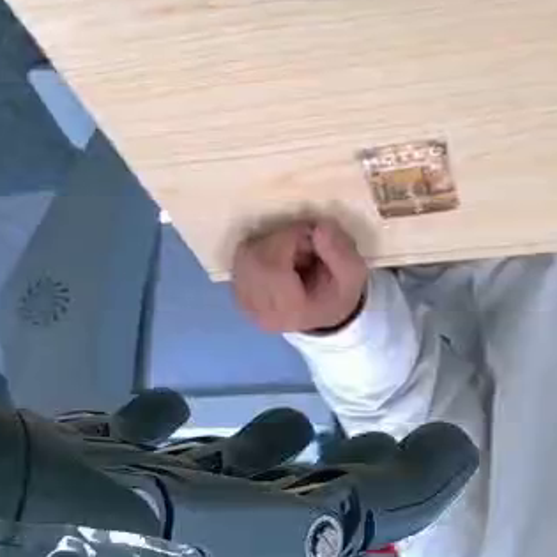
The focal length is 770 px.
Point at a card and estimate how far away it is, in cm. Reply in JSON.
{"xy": [407, 179], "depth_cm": 49.4}
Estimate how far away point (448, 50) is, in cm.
38.2
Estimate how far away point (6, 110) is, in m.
1.619
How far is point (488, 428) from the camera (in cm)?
83.8
